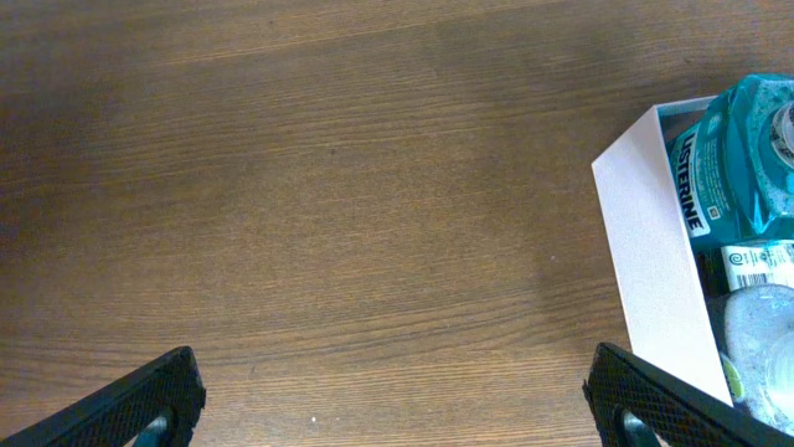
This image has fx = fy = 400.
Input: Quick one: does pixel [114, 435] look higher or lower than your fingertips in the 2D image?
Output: In the 2D image, pixel [114, 435] appears lower than the fingertips.
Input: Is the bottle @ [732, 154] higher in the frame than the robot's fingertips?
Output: Yes.
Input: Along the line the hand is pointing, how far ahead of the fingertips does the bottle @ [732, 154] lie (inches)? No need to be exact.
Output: 4 in in the pointing direction.
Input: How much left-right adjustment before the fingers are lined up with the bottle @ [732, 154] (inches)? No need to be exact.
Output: Roughly 6 in right.
